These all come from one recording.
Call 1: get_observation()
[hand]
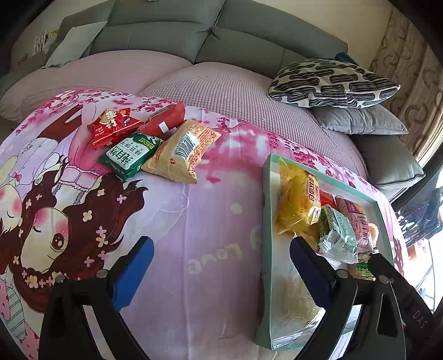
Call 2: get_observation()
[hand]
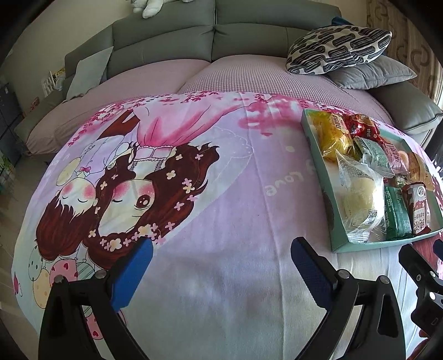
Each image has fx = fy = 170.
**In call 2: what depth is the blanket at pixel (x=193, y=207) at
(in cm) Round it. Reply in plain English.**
18 cm from the camera.

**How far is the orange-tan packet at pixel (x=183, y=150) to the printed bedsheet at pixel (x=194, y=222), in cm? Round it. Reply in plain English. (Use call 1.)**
roughly 8 cm

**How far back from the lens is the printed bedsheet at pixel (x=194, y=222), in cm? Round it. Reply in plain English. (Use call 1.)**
I'd estimate 17 cm.

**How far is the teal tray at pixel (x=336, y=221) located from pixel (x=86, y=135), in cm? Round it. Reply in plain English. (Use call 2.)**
Around 47 cm, point to point.

